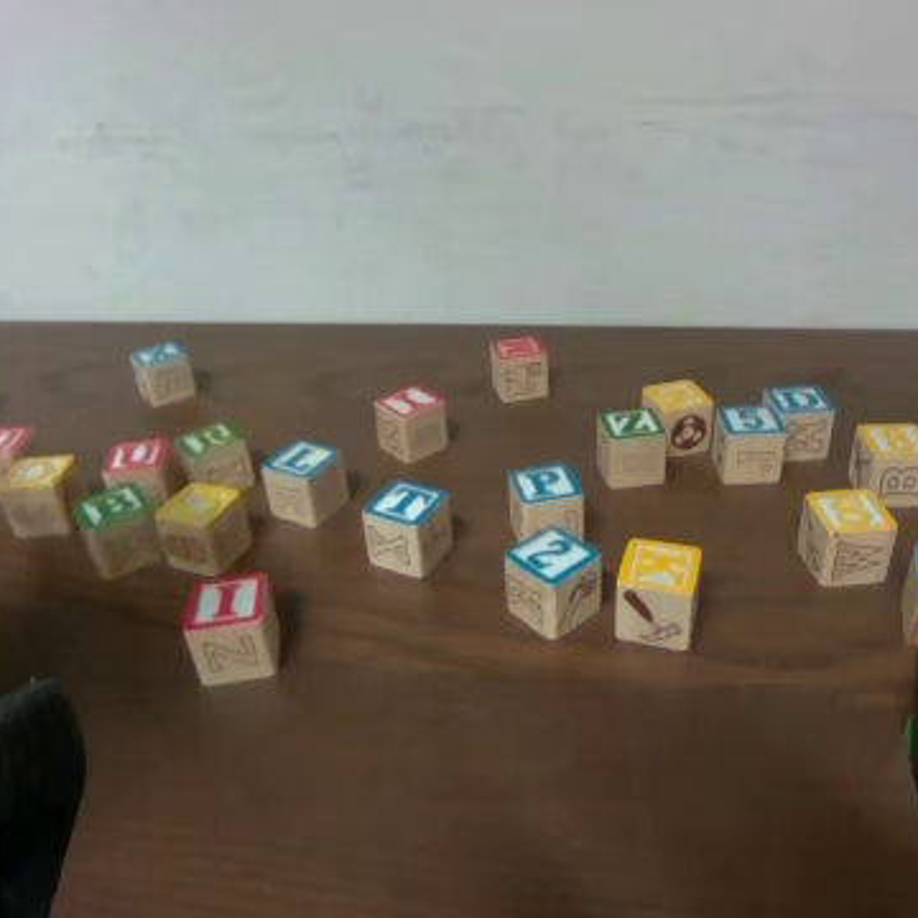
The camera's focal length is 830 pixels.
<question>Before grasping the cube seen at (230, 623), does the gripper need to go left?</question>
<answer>Yes</answer>
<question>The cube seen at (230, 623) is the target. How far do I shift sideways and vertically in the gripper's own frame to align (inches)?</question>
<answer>Move 4.0 inches to the left and 4.7 inches down.</answer>
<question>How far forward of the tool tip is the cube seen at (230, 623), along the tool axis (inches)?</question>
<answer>7.4 inches along the approach axis.</answer>
